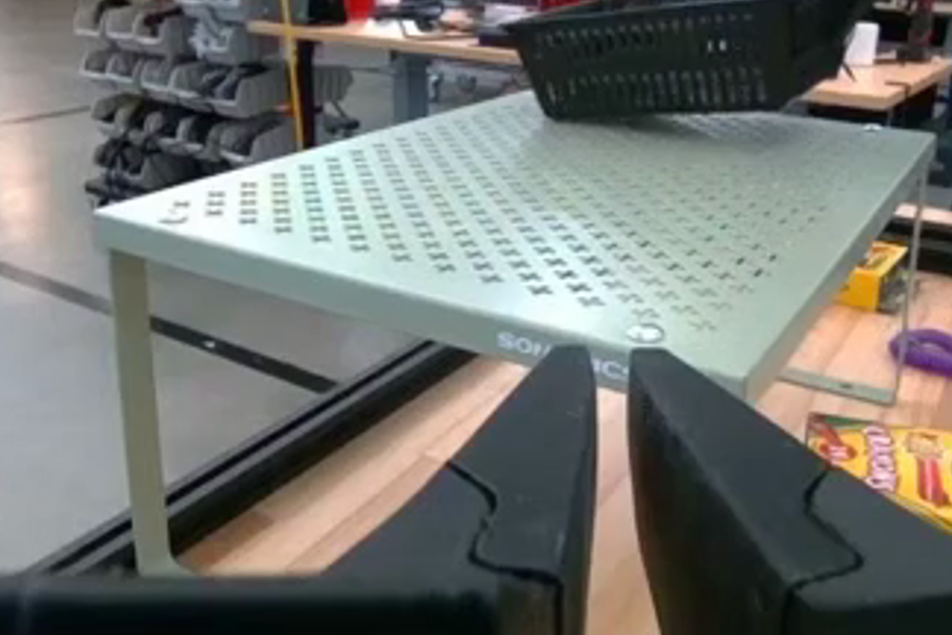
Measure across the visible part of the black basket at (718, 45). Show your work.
Actual size ≈ 15.6 cm
Edges: (524, 63), (843, 37)
Size in pixels = √((843 - 524)² + (63 - 37)²) = 320 px
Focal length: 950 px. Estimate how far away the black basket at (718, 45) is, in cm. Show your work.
Depth = focal length × actual size / size in pixels = 950 × 15.6 / 320 = 46.3 cm
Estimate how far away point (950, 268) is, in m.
0.734
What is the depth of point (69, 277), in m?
2.979
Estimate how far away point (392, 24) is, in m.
2.675
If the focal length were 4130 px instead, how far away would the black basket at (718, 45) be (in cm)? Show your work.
Depth = focal length × actual size / size in pixels = 4130 × 15.6 / 320 = 201.3 cm
